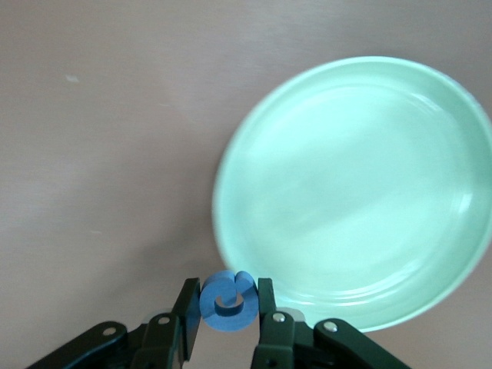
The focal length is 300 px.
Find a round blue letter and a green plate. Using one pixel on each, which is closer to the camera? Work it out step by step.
Round blue letter: pixel (227, 304), depth ~ 15.0 cm
Green plate: pixel (362, 192), depth ~ 22.3 cm
Comparison: 15.0 < 22.3
Closer to the camera: round blue letter
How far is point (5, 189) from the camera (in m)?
0.214
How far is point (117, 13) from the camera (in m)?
0.191
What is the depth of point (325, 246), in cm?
23.1
